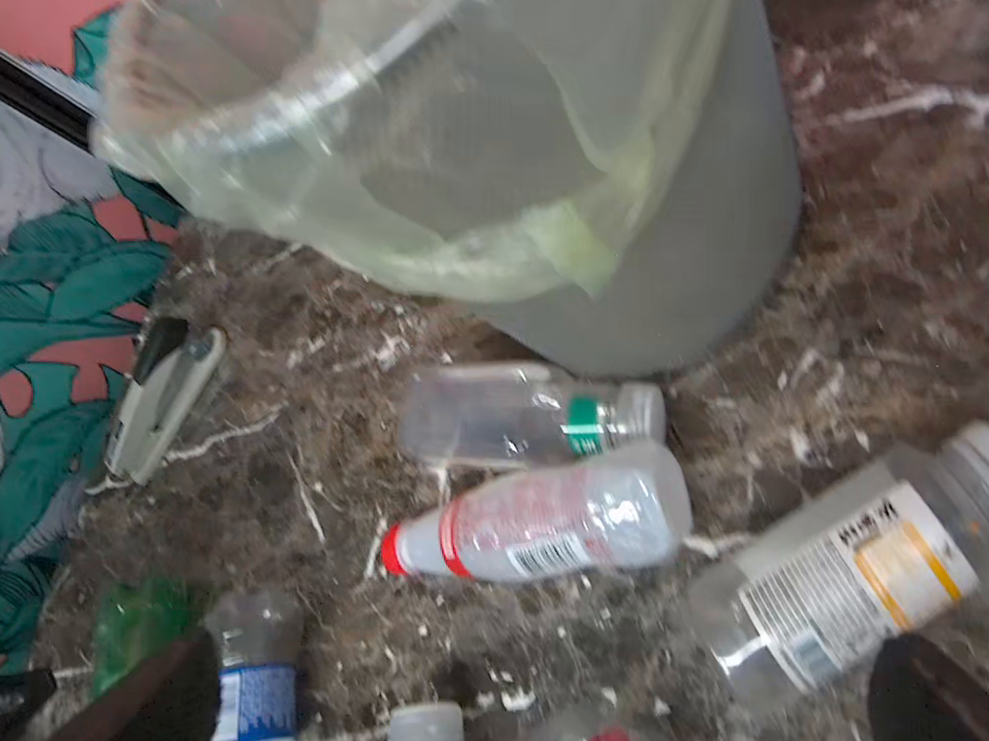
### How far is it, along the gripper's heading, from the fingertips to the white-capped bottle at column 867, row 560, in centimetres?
~13.0 centimetres

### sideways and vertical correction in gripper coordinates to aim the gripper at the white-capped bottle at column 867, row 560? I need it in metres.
right: 0.135 metres and down: 0.122 metres

